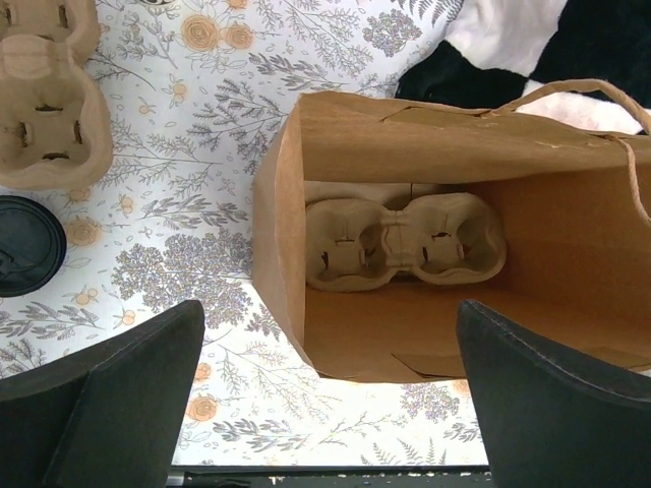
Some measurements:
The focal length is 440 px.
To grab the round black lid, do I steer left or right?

left

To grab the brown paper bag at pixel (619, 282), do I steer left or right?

right

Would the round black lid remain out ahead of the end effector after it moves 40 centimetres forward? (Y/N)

N

